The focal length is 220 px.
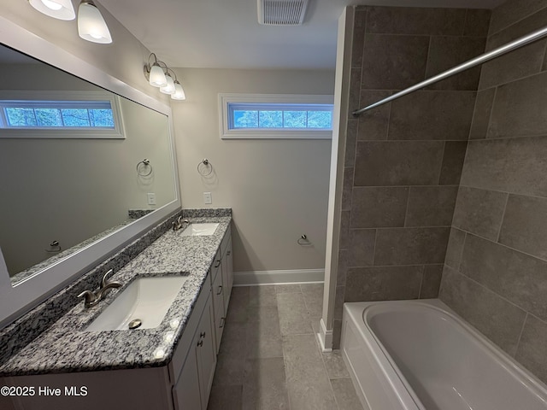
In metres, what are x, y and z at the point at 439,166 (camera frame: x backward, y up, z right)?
(-1.49, 0.26, 1.15)

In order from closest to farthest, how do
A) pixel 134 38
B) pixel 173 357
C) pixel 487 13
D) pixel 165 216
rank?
pixel 173 357
pixel 487 13
pixel 134 38
pixel 165 216

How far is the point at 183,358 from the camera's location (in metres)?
0.94

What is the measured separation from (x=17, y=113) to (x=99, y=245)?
687 mm

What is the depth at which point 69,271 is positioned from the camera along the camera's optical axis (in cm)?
101

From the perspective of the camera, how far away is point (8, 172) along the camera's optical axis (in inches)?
32.5

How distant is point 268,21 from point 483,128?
1.54 metres

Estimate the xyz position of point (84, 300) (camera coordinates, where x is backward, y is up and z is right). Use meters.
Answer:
(-1.05, -0.47, -0.93)

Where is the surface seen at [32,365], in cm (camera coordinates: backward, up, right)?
(-72, -54, -81)

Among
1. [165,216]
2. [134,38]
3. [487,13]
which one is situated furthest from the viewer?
[165,216]

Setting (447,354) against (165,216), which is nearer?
(447,354)

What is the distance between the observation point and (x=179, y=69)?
2.19 meters

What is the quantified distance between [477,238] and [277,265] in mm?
1896

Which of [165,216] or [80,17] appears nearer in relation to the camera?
[80,17]

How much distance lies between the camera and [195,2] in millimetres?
1277

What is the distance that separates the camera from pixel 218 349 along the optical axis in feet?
5.65

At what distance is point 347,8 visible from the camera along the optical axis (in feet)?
4.20

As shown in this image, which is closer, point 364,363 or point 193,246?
point 364,363

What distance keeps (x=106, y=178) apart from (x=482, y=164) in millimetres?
2353

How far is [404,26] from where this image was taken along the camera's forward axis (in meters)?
1.31

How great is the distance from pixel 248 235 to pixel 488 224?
208cm

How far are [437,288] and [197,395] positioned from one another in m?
1.81

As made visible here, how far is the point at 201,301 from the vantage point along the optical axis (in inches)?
48.8
